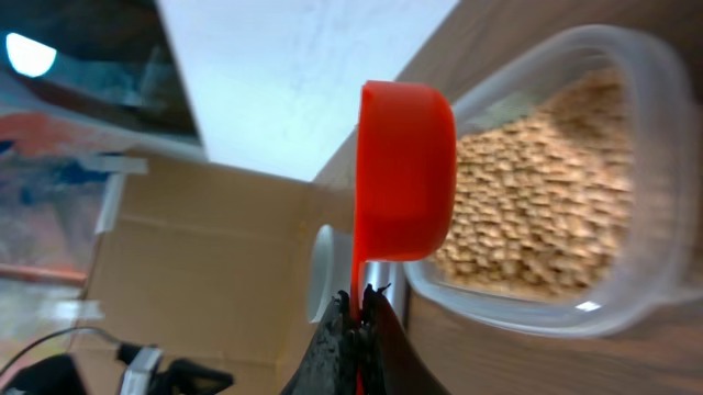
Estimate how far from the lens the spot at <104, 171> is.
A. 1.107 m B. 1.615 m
A

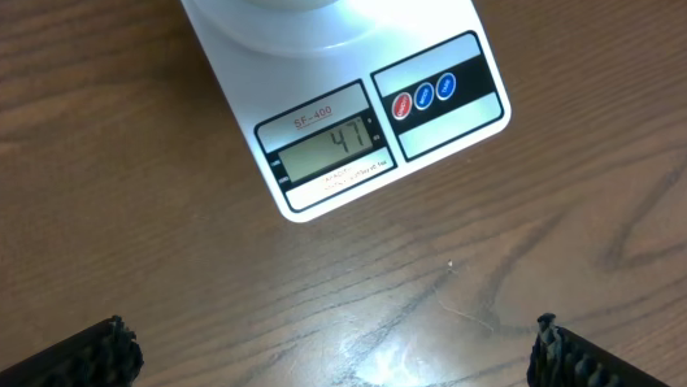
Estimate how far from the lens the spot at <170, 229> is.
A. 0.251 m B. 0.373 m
A

